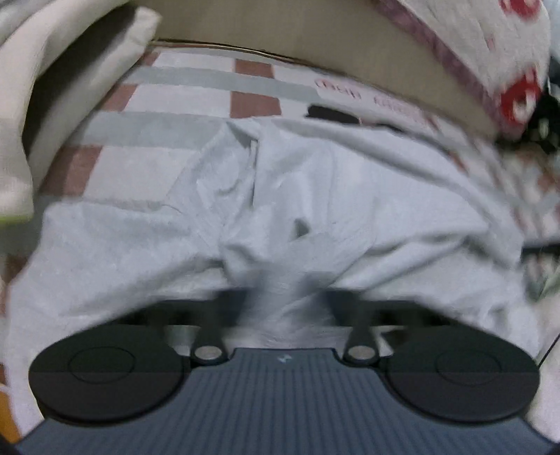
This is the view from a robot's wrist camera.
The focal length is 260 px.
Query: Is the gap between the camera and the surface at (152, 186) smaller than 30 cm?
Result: Yes.
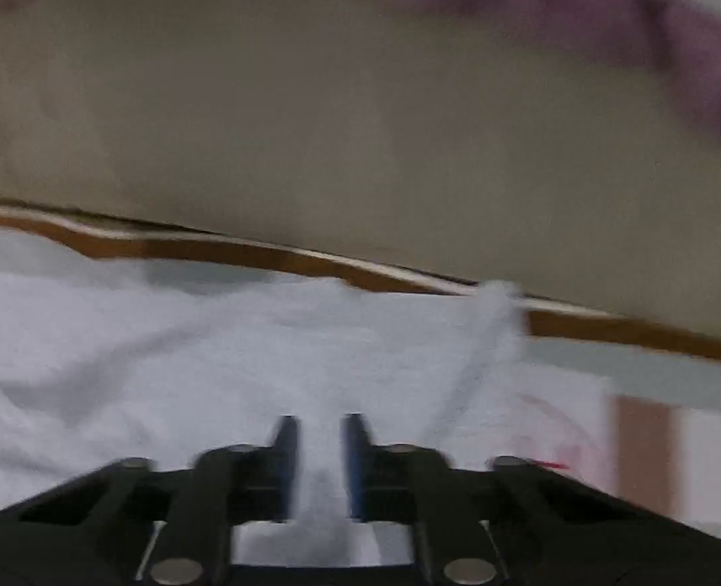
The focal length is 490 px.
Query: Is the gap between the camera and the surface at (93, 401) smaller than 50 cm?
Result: Yes.
